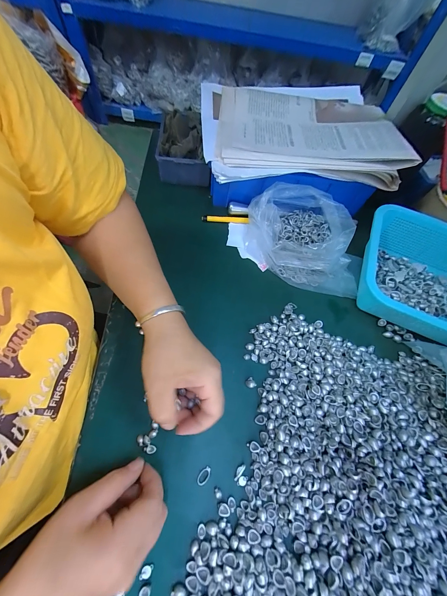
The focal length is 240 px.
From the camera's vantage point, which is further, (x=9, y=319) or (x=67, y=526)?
(x=67, y=526)

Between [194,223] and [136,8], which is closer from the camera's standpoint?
[194,223]

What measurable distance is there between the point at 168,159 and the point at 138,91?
7.325 feet

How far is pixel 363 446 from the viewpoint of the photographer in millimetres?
262

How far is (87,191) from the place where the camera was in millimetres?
221

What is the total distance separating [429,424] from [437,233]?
0.934 feet

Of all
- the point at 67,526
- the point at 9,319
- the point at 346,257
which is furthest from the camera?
the point at 346,257

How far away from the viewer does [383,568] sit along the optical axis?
216mm

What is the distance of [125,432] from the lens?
0.258 meters

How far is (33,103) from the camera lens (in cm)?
15.7

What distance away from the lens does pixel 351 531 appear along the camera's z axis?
0.233m

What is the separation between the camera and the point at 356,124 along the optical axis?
0.378m

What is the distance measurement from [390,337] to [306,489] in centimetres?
23.6

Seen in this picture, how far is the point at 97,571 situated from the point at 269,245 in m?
0.377

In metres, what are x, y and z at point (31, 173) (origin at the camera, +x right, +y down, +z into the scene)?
(-0.134, -0.087, 0.166)

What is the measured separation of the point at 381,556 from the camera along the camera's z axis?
221 millimetres

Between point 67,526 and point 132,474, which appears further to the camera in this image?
point 132,474

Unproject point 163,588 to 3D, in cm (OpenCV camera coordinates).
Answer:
(-5.4, 25.7, 21.0)

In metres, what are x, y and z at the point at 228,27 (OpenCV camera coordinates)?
(0.038, -1.855, 1.627)

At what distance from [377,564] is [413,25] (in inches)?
71.56

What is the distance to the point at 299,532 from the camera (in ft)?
0.768

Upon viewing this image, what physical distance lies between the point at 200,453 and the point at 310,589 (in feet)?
0.477

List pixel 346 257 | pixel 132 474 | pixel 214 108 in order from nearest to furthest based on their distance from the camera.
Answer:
pixel 132 474, pixel 346 257, pixel 214 108
